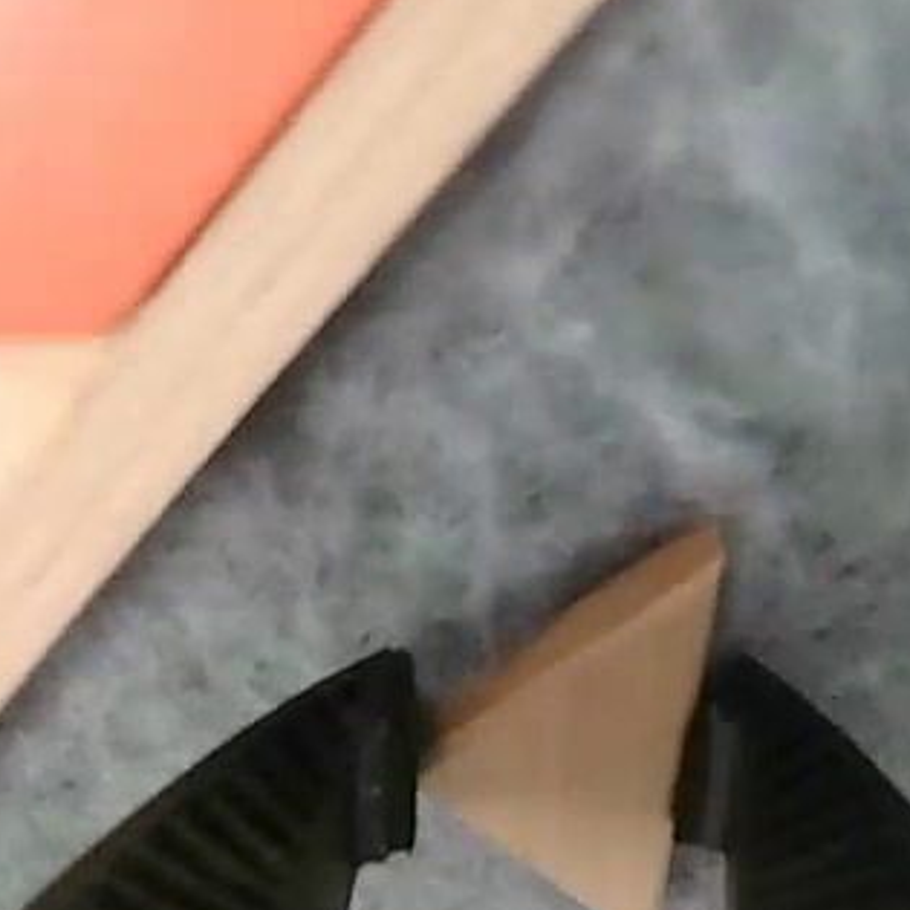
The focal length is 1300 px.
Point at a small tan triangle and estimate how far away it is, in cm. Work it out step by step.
Position in the image: (596, 648)
Endpoints: (456, 693), (683, 736)
Apparent size = √((683 − 456)² + (736 − 693)²) = 231 px
Real size ≈ 2.1 cm
Distance = focal length × real size / apparent size = 1300 × 2.1 / 231 = 11.8 cm
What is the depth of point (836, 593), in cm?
11.3
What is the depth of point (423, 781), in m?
0.116
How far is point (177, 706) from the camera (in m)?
0.128
